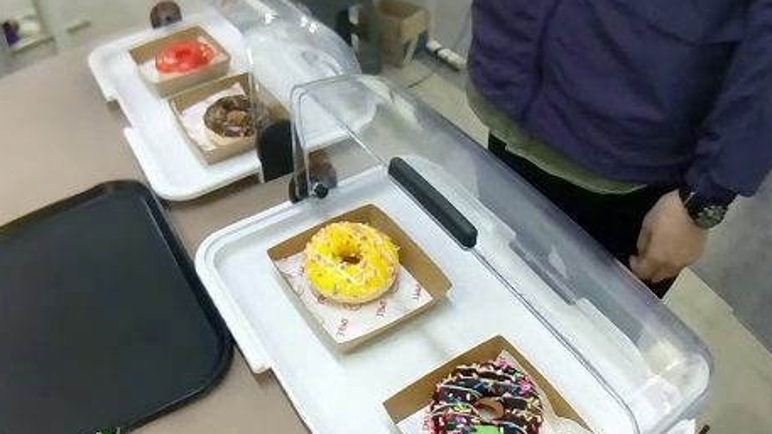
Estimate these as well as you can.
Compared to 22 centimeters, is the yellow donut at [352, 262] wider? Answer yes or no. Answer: No
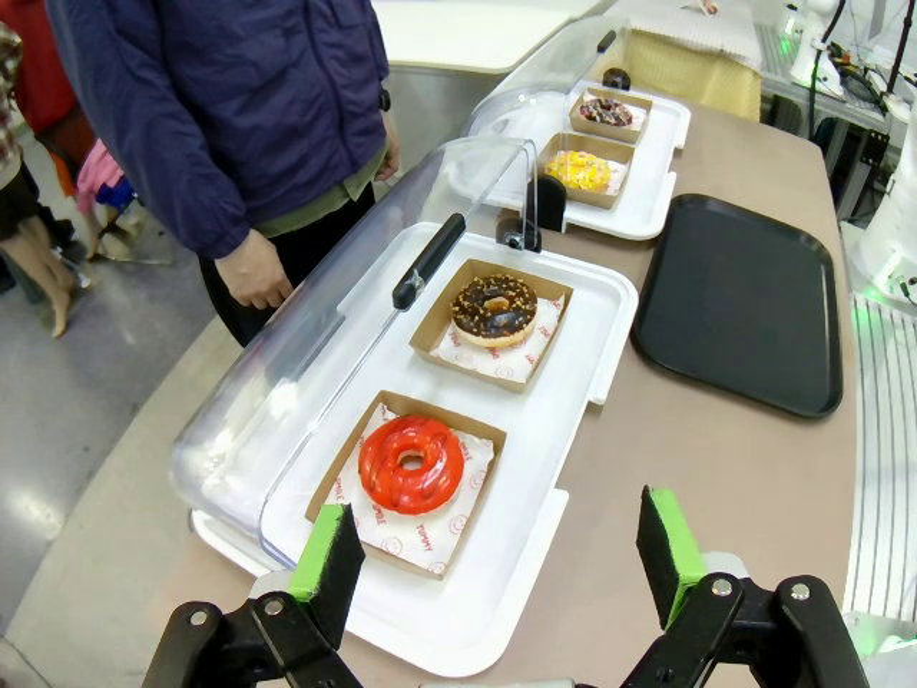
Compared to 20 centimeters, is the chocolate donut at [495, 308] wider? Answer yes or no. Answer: No
